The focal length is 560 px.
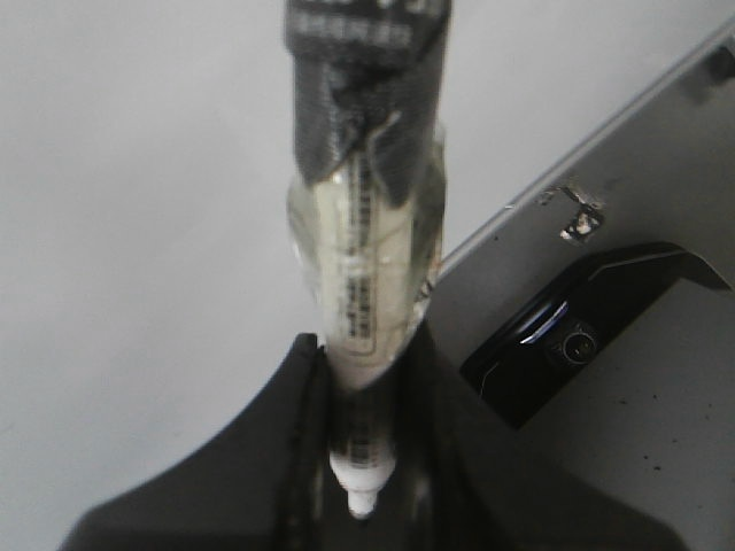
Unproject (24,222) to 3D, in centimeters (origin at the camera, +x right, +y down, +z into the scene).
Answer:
(-12.0, -1.0, 19.9)

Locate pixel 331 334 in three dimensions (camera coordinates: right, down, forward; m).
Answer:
(-0.007, 0.016, 0.106)

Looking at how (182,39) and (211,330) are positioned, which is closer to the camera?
(182,39)

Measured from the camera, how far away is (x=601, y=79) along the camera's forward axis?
13.84 inches

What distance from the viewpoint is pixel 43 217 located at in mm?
202

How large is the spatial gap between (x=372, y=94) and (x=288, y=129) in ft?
0.56

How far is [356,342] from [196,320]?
0.20 meters

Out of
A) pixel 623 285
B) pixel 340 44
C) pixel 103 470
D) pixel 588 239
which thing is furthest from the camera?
pixel 588 239

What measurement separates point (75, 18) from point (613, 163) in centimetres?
110.0

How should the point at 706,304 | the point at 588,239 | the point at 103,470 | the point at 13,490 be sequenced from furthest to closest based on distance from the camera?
1. the point at 588,239
2. the point at 706,304
3. the point at 103,470
4. the point at 13,490

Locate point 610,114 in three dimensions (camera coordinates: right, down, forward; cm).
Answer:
(16.5, -9.3, 38.8)

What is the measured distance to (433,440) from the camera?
8.9 cm

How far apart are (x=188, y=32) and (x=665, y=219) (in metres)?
1.11

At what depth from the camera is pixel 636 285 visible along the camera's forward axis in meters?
0.94

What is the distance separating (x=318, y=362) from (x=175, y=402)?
9.19 inches

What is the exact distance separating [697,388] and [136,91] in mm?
730

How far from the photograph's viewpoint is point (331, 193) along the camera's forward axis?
8.4 cm

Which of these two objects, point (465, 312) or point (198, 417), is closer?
point (198, 417)

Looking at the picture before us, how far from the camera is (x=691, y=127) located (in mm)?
1107

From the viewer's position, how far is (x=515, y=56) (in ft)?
0.95

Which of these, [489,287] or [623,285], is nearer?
[623,285]

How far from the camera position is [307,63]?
7.2cm

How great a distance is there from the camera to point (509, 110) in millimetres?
319
